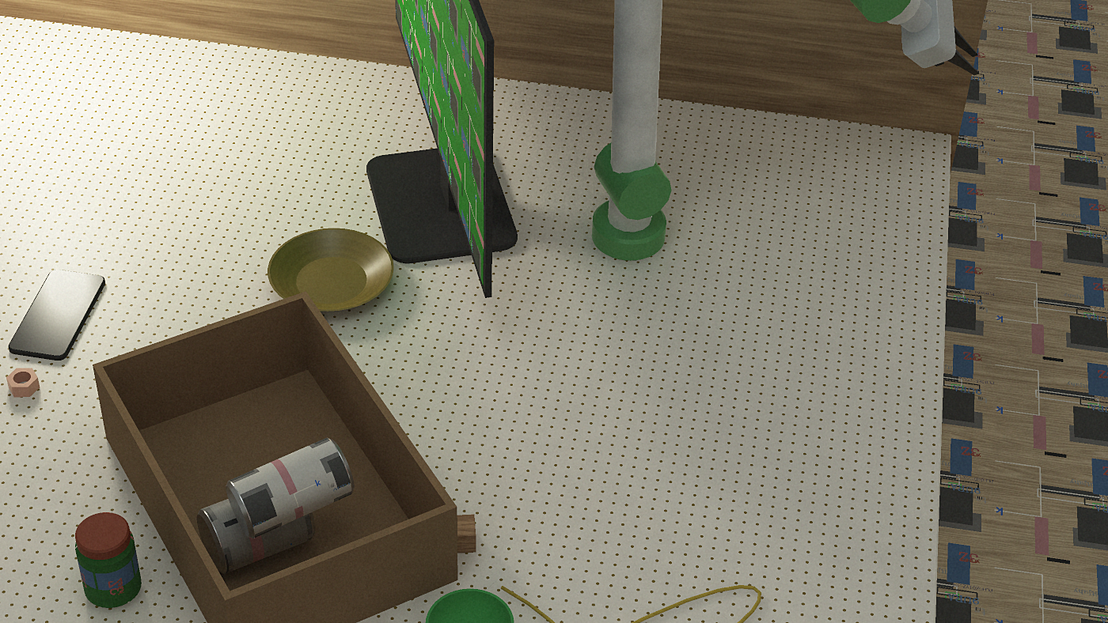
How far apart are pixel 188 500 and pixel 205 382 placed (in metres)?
0.15

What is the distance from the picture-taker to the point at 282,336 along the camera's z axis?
2269mm

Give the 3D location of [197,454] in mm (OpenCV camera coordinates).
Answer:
(-410, 164, 2220)

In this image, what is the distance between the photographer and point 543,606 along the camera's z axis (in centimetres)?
207.5

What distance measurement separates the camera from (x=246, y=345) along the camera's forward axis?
2248mm

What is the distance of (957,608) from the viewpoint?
3224mm

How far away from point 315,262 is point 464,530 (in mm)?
511

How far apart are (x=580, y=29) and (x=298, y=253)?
0.54 meters

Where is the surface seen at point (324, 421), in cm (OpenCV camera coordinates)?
(-26.9, 12.9, 226.3)

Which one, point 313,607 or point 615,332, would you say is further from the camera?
point 615,332

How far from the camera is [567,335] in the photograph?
2.39m

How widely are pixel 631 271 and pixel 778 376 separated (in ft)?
0.83

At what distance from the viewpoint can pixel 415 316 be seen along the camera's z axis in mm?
2405

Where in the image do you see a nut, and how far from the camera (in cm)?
(23,377), 229.7 cm

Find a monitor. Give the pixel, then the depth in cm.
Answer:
[462, 141], 228.3 cm

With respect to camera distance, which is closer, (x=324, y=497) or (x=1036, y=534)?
(x=324, y=497)

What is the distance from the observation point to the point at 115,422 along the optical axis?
7.034 ft

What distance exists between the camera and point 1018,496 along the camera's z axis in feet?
11.20

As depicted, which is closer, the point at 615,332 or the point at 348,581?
the point at 348,581
